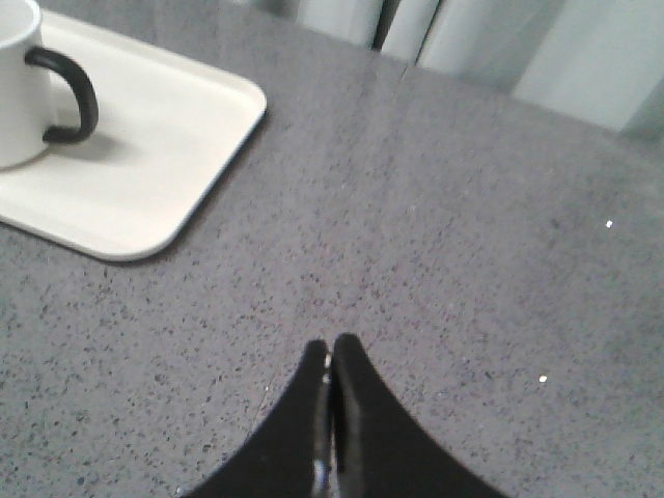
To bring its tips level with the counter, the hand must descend 15.6 cm.
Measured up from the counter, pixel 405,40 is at 2.1 cm.
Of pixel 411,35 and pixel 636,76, pixel 411,35 is lower.
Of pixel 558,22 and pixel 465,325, pixel 465,325 is lower.
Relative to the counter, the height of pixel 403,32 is 2.8 cm.
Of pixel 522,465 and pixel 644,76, pixel 644,76 is higher.
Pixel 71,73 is 7.2 cm above the counter.
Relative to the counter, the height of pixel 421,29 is 3.6 cm.
